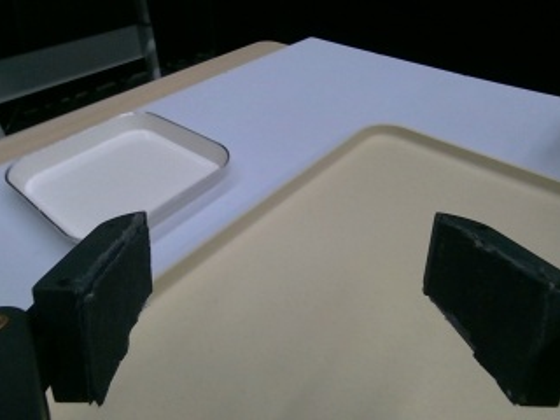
**Which one is deeper in the image, the spot at pixel column 86, row 370 or the spot at pixel column 254, row 130? Tell me briefly.**
The spot at pixel column 254, row 130 is the more distant one.

**Which sits further from the lens, the spot at pixel column 72, row 373 or the spot at pixel column 177, row 128? Tell me briefly.**
The spot at pixel column 177, row 128 is the farther one.

**Along the viewing direction, how far away is the spot at pixel column 266, row 77 in cm? Tell me briefly.**
51.3 centimetres or so.

**How far are the spot at pixel column 266, row 77 and the spot at pixel column 72, row 373 from each other in cm? Tell me briefly.**
About 49.5 centimetres.

**Guess how far the spot at pixel column 98, row 168 is from the lens. In cm, please. Tell me briefly.**
35.3 centimetres.

